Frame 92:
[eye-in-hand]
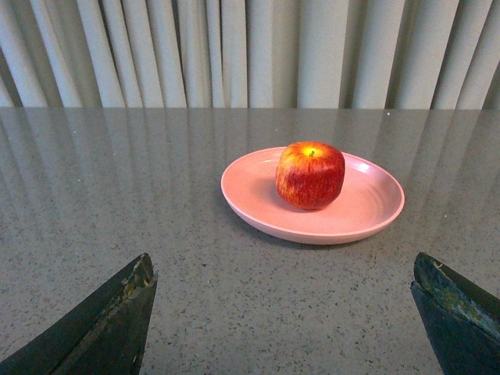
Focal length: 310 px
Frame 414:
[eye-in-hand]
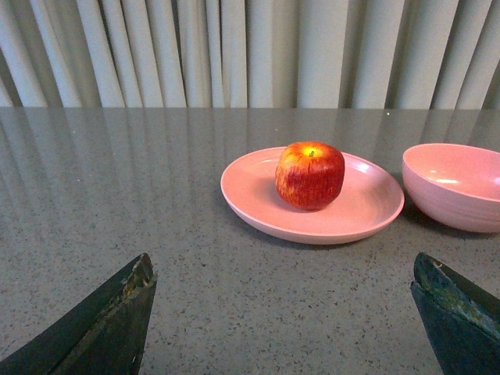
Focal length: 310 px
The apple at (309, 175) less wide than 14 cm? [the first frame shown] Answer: yes
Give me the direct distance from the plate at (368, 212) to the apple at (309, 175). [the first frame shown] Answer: 8.5 cm
